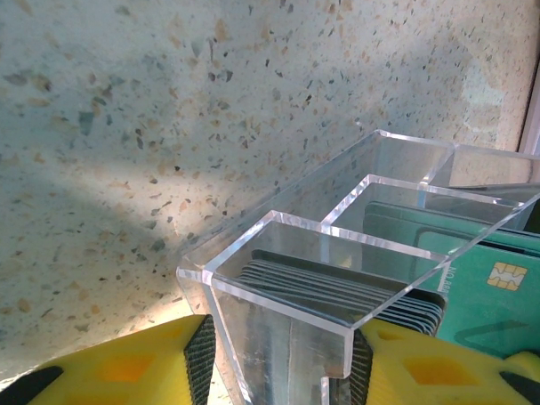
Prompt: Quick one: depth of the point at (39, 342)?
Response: Around 7.7 cm.

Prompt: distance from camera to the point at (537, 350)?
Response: Around 11.0 cm.

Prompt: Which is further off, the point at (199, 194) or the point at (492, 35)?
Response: The point at (492, 35).

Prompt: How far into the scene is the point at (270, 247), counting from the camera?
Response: Around 10.3 cm.

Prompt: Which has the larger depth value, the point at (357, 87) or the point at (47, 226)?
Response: The point at (357, 87).

